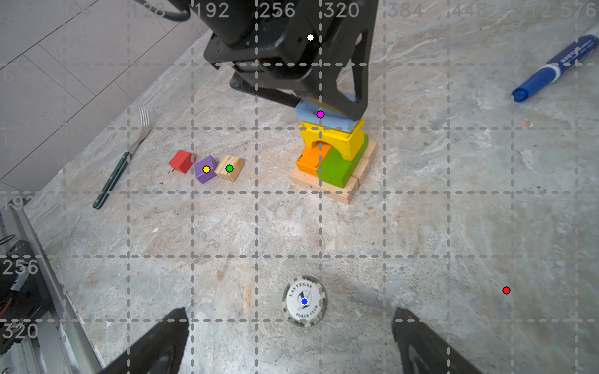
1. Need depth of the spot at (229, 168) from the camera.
That's 289 mm.
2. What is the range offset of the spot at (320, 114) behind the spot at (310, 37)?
by 83 mm
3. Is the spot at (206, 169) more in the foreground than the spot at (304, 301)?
no
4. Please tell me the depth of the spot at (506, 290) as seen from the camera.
Looks like 152 mm.
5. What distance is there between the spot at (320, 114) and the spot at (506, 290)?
~190 mm
